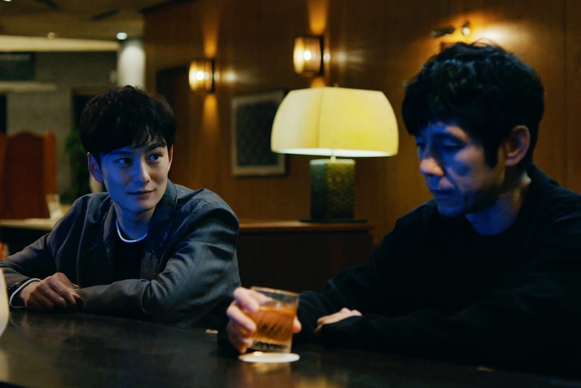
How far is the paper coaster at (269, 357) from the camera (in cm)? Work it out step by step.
Opposite edges: (239, 357), (299, 357)
Actual size ≈ 8.9 cm
Size in pixels = 299 - 239 = 60 px
Focal length ≈ 760 px
Depth = focal length * actual size / size in pixels = 760 * 8.9 / 60 = 112.7 cm
